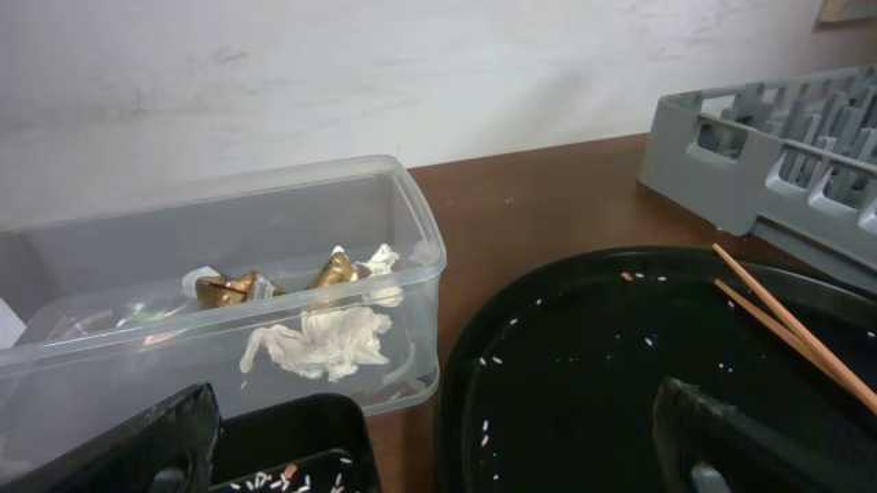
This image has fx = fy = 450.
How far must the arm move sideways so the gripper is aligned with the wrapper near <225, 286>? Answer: Left: 16.9 cm
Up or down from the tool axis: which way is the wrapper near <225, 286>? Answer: Down
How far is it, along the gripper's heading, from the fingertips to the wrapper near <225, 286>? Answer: 22.9 cm
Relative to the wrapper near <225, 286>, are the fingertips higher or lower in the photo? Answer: Lower
